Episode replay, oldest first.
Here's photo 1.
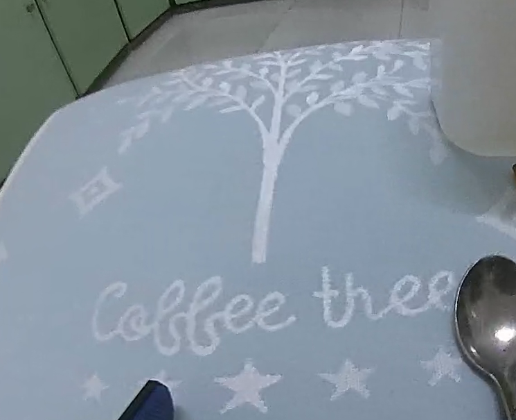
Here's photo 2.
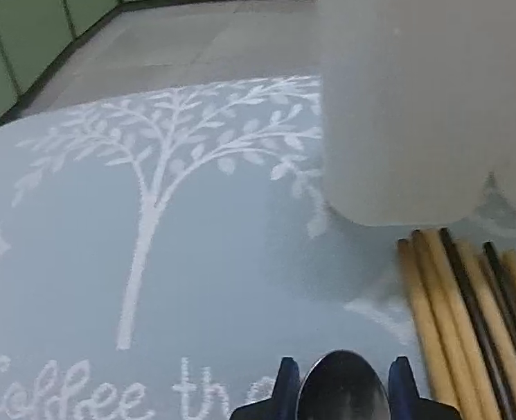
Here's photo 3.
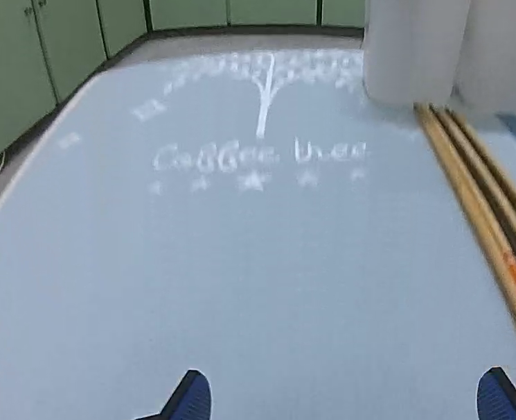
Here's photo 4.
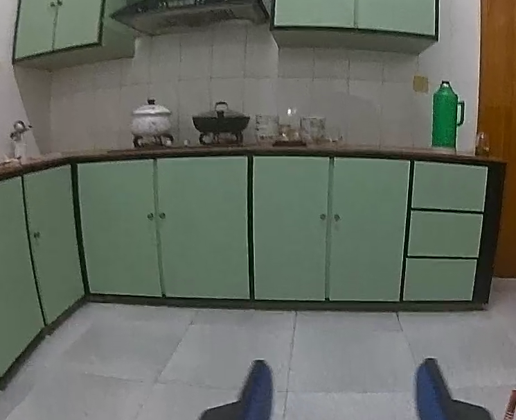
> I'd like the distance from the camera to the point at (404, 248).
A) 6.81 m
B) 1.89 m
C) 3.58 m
B
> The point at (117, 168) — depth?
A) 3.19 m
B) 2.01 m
B
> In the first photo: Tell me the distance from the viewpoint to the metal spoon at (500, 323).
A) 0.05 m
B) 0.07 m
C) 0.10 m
C
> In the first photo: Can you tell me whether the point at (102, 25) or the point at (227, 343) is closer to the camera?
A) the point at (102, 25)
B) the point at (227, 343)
B
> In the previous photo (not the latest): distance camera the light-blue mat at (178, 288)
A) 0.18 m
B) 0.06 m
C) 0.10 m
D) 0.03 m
A
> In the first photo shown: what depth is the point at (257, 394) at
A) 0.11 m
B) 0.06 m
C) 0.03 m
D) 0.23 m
A
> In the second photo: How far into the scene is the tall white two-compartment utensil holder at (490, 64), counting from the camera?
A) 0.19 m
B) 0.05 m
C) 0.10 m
C
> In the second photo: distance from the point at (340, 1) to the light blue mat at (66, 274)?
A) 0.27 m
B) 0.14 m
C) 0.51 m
B
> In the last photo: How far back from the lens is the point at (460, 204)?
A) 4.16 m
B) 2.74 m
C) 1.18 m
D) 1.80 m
D
